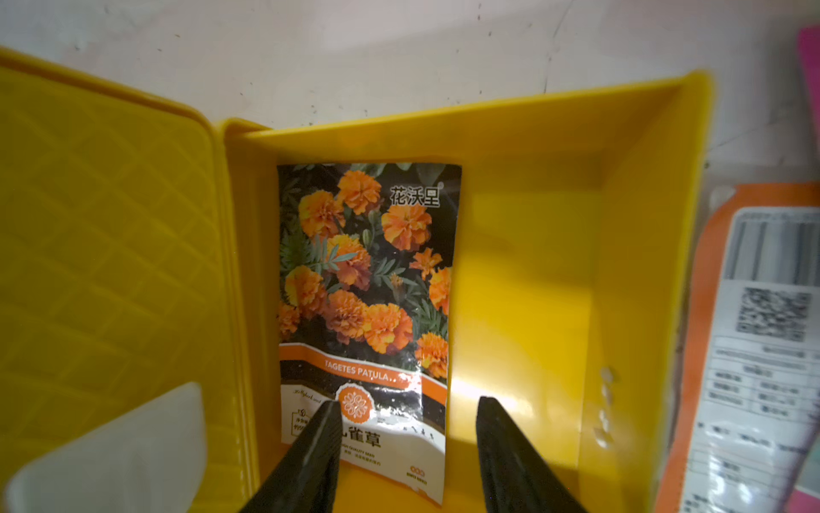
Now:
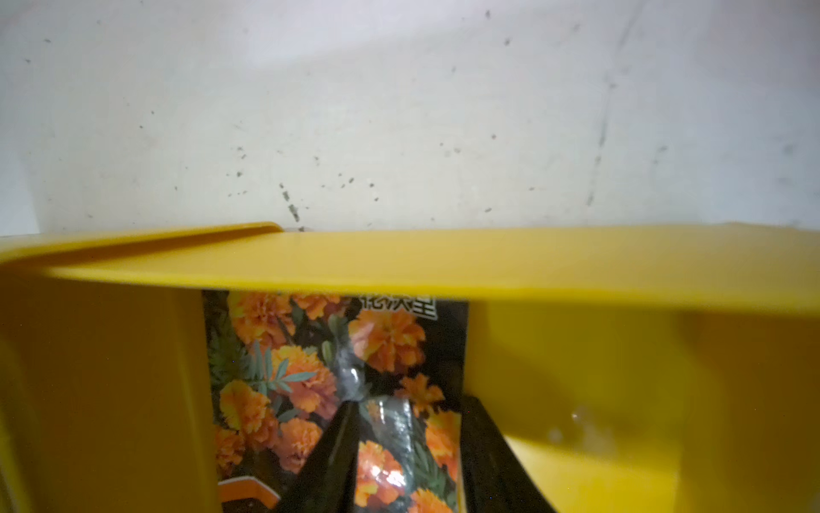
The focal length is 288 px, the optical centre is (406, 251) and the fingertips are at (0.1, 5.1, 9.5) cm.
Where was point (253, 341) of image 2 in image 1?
[314, 234]
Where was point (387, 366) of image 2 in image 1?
[405, 246]
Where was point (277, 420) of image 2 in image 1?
[327, 292]
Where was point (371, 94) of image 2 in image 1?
[403, 68]
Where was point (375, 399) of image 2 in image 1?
[396, 271]
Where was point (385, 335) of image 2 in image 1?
[405, 223]
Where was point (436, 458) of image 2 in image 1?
[435, 305]
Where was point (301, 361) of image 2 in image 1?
[347, 245]
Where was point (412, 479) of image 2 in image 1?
[418, 329]
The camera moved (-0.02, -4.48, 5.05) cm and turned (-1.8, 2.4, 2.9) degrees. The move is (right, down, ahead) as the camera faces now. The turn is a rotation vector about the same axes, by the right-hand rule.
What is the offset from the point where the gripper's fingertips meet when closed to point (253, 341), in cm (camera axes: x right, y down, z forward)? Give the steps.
Match in image 1: (314, 234)
Lens distortion: small
With the camera's turn undone = (314, 234) rotated by (1.8, -2.4, -2.9) degrees = (299, 230)
Shift in y = 230 − 341 = -111 px
Pixels from centre = 230 − 251 = -21 px
Depth = (focal length × move down − pixels from centre × move ahead) / shift = (288 × (-4.48) − (-21) × 5.05) / (-111) = (-1290.24 − (-106.05)) / (-111) = -1184.19 / (-111) = 10.7 cm
Right of the camera ≈ -5.8 cm
Down from the camera ≈ 3.1 cm
From the fingertips = (right, down, depth) − fingertips = (-5.8, 3.1, 10.7) − (0.1, 5.1, 9.5) = (-5.9, -2.0, 1.2) cm
Would closing now pinch that exact spot? no
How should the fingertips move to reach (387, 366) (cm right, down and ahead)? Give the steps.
Match in image 1: (405, 246)
Lens distortion: small
With the camera's turn undone = (405, 246) rotated by (1.8, -2.4, -2.9) degrees = (392, 237)
Shift in y = 237 − 366 = -129 px
Pixels from centre = 237 − 251 = -14 px
Depth = (focal length × move down − pixels from centre × move ahead) / shift = (288 × (-4.48) − (-14) × 5.05) / (-129) = (-1290.24 − (-70.7)) / (-129) = -1219.54 / (-129) = 9.5 cm
Right of the camera ≈ -0.6 cm
Down from the camera ≈ 3.5 cm
From the fingertips = (right, down, depth) − fingertips = (-0.6, 3.5, 9.5) − (0.1, 5.1, 9.5) = (-0.7, -1.6, 0.0) cm
Would closing now pinch that exact spot? maybe
